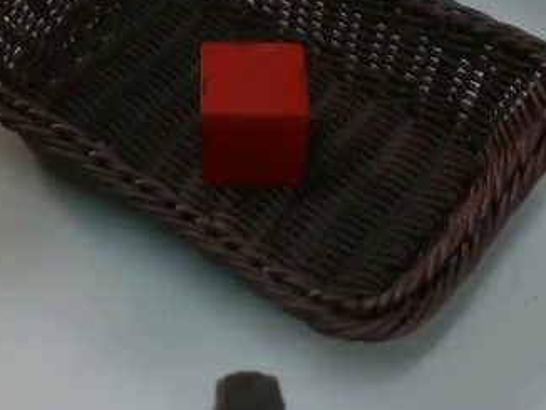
* **camera-to-spot at (531, 153) distance (inches):** 17.8
* **the spot at (352, 385) camera depth (inches):** 17.5
* **camera-to-spot at (62, 86) distance (inches):** 21.2
